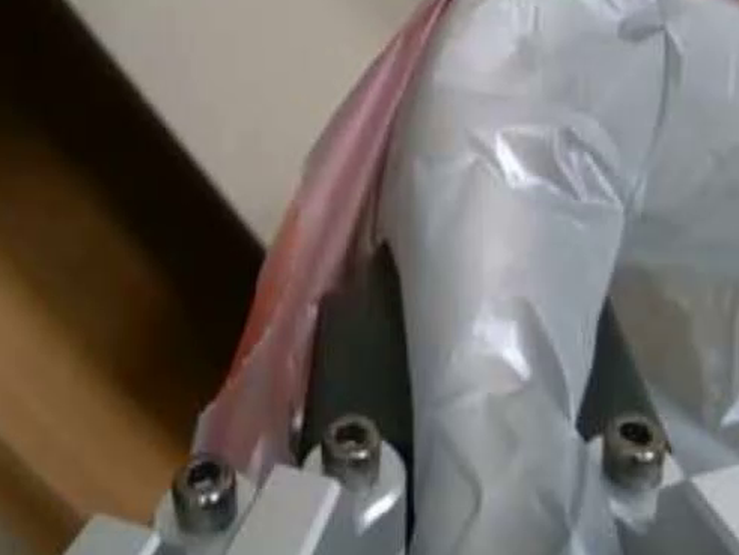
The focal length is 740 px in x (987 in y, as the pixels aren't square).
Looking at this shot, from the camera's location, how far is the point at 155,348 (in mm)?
577

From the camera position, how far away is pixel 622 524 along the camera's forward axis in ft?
0.310

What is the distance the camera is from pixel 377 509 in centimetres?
9.4

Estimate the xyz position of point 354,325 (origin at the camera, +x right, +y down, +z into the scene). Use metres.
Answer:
(-0.002, 0.006, 0.118)

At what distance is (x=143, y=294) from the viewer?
0.591 m

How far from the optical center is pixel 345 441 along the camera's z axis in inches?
3.91

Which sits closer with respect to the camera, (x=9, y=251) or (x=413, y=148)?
(x=413, y=148)

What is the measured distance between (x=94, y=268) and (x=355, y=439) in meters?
0.506

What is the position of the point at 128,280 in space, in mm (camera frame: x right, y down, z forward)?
(-188, 1, 584)

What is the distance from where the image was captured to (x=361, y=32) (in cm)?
30.6

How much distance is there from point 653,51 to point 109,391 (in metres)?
0.473

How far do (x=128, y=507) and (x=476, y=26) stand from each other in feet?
1.472

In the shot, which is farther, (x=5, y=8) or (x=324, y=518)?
(x=5, y=8)

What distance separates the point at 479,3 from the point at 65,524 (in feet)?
1.456

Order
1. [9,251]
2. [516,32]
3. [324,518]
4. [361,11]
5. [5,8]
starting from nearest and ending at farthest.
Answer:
1. [324,518]
2. [516,32]
3. [361,11]
4. [9,251]
5. [5,8]

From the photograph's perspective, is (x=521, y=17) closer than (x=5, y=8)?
Yes

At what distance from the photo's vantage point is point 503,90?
0.113m

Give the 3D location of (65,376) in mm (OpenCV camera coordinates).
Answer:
(-205, 50, 504)

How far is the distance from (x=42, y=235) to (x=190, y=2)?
0.284 meters

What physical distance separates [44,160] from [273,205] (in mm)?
303

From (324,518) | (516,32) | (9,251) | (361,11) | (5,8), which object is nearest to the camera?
(324,518)

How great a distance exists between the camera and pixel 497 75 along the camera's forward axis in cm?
11.4

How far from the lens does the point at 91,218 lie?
0.581 meters
